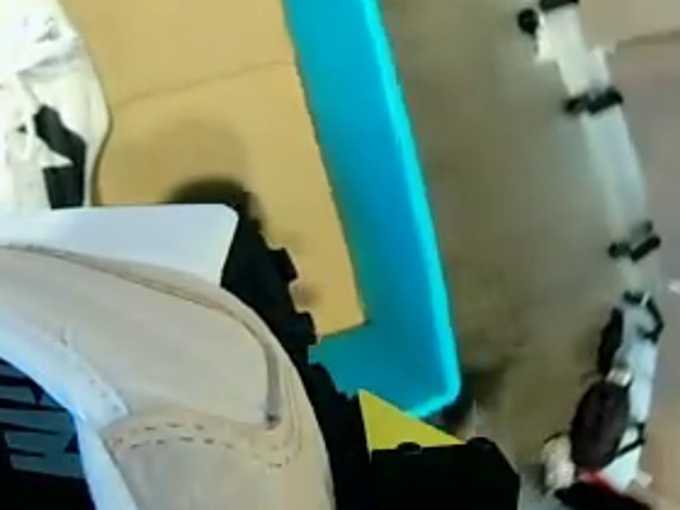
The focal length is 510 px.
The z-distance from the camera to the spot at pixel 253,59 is 34.0 cm.
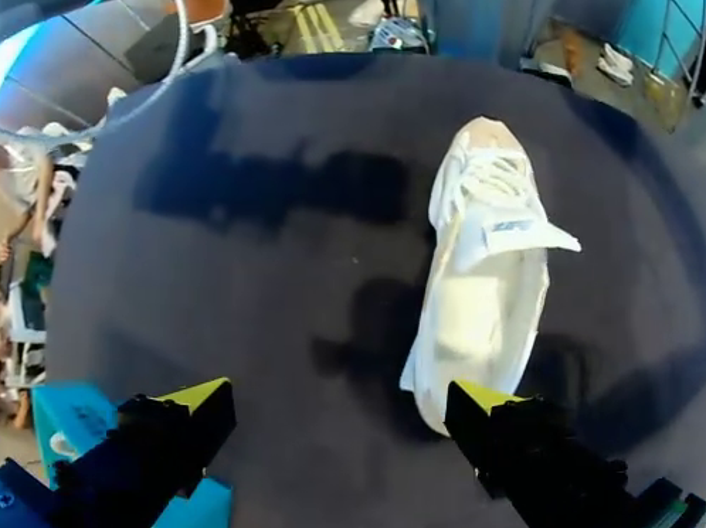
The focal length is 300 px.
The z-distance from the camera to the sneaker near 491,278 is 24.2 cm.
